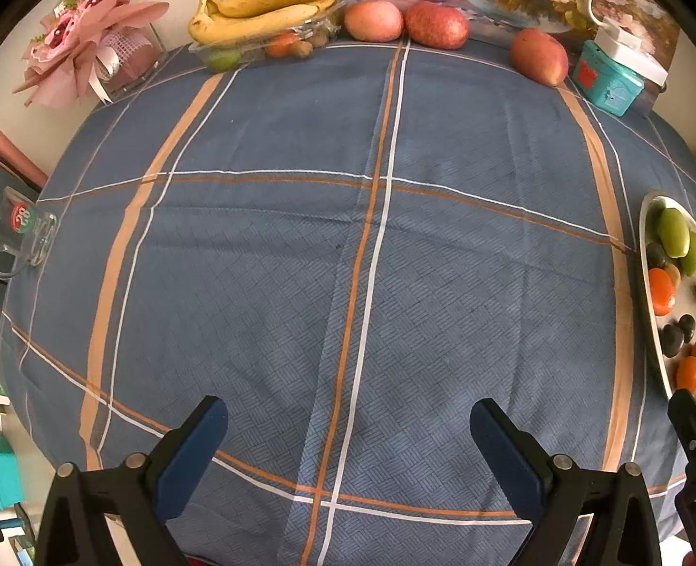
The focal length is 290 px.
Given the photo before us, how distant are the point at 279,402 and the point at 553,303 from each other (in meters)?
0.186

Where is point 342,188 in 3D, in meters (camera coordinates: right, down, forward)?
(-0.004, -0.067, 0.199)

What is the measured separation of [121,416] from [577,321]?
345 millimetres

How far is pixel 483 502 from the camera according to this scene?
0.124m

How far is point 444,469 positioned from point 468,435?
0.024 metres

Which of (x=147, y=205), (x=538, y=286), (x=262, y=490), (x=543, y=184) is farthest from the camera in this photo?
(x=147, y=205)

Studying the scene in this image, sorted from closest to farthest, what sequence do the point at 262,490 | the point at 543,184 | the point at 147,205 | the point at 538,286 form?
the point at 262,490, the point at 538,286, the point at 543,184, the point at 147,205

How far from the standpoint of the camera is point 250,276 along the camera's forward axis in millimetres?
184

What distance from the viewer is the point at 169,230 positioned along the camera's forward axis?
0.674ft

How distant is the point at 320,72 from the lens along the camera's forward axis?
25.2 centimetres

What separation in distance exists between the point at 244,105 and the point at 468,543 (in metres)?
0.408

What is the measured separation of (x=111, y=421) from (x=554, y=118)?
490mm

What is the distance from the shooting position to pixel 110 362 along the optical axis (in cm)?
17.6

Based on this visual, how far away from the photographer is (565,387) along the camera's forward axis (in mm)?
141

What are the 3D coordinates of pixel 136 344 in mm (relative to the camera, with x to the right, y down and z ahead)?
(-163, 43, 178)

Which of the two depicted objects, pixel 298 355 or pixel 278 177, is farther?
pixel 278 177

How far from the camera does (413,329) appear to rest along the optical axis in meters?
0.164

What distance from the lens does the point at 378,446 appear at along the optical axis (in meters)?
0.143

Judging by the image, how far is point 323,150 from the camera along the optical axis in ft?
0.697

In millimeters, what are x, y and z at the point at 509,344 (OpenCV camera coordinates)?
(98, 35, 155)

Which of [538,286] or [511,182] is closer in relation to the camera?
[538,286]

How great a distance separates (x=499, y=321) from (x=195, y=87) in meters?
0.421
